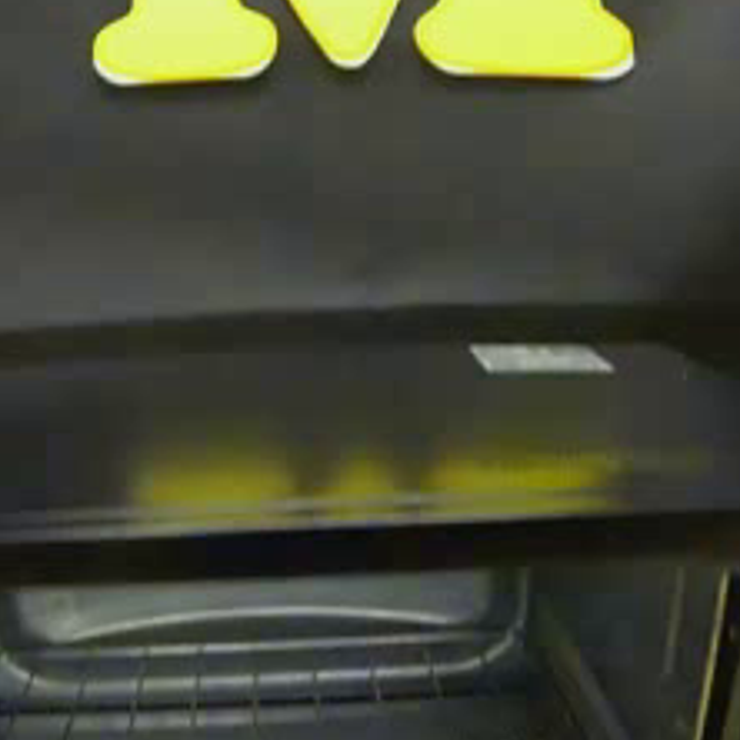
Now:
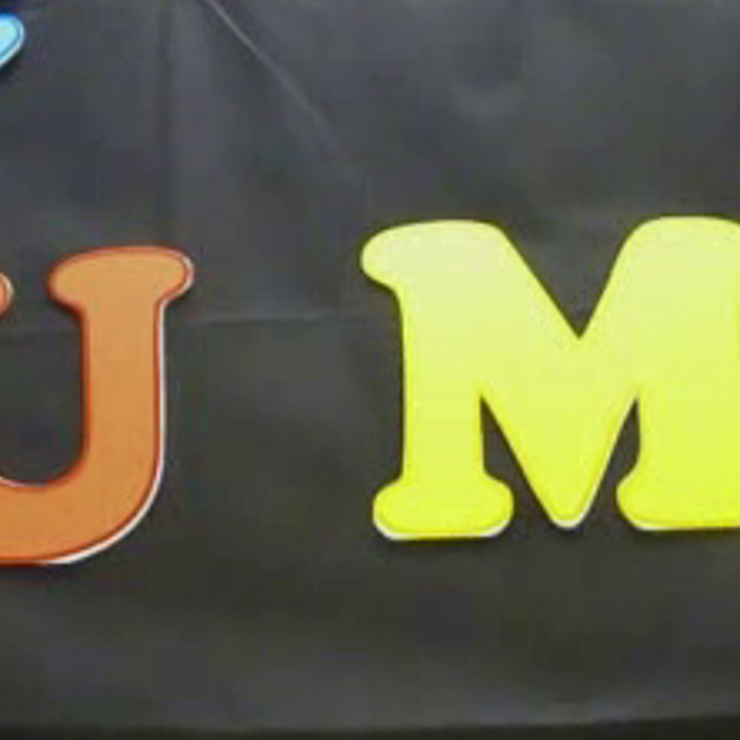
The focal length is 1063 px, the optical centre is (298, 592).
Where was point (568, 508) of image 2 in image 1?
[349, 44]
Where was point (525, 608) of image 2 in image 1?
[298, 171]
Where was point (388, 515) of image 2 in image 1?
[113, 55]
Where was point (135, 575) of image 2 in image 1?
out of view
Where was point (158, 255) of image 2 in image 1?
out of view
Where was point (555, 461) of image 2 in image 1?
out of view
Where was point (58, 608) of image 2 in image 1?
out of view
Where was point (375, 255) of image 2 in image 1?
out of view
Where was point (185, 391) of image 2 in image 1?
out of view
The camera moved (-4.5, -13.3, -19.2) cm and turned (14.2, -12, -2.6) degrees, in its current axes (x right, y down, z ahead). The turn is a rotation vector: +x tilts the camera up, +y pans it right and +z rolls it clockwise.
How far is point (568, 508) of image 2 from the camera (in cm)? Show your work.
Match in image 1: (349, 44)
Lens distortion: too large to triangulate
Depth by eye ~ 79.8 cm
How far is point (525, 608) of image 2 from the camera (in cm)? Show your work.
Match in image 1: (298, 171)
Lens distortion: too large to triangulate
Depth by eye ~ 79.3 cm
